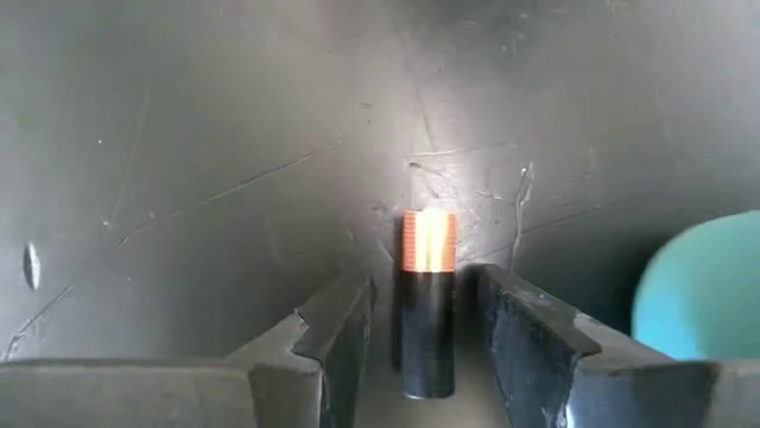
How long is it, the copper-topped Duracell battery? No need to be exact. 46 millimeters, roughly.
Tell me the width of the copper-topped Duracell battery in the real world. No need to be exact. Looks like 12 millimeters.
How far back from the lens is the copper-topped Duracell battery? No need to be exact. It's roughly 95 millimeters from the lens.
